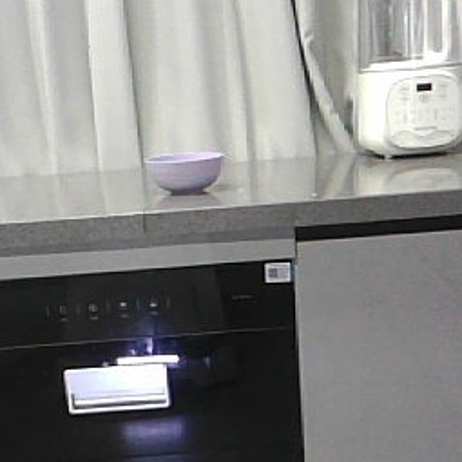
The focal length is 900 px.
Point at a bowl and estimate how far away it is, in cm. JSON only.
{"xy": [180, 171], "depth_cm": 146.3}
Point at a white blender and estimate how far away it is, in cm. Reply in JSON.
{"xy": [410, 87], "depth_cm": 170.9}
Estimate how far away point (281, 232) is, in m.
1.372
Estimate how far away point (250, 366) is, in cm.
144.4
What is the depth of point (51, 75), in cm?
188.5
